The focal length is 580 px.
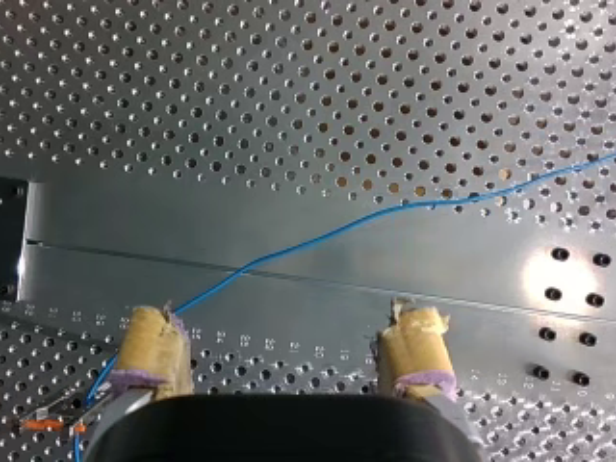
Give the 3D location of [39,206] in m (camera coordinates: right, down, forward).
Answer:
(-0.218, -0.020, 0.463)

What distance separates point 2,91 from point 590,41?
455 mm

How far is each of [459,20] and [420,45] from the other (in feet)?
0.108

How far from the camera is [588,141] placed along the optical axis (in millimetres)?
443

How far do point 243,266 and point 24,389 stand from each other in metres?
0.211

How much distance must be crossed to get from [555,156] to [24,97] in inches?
16.35

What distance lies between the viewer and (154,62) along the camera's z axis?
1.493 ft

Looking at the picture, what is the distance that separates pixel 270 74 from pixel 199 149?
0.264 ft

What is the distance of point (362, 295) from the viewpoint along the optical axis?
0.452m

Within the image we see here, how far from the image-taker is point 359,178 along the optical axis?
1.480 ft

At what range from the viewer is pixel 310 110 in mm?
454

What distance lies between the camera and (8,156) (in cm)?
46.2

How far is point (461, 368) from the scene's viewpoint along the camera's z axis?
0.450m

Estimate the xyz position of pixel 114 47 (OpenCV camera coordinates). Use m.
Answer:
(-0.153, -0.145, 0.456)

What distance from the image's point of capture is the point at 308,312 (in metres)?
0.455

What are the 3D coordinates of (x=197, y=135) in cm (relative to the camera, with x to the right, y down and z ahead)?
(-8.8, -7.6, 45.8)

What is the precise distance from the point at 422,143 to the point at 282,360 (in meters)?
0.201

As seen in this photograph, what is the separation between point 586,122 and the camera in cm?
44.3
